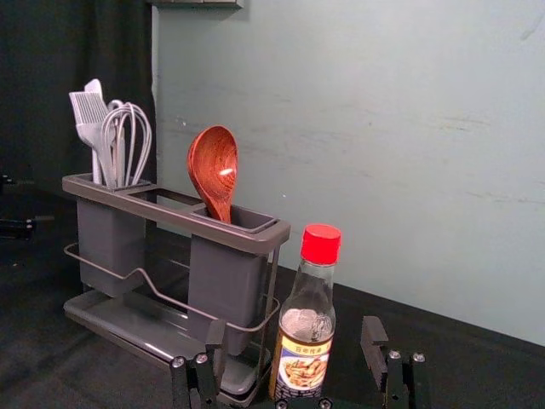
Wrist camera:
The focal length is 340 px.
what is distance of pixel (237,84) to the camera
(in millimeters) Depth: 857mm.
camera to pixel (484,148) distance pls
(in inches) Roughly 26.8in.
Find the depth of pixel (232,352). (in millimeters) Estimated at 294mm.
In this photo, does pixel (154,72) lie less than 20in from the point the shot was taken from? no
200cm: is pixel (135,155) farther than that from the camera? no
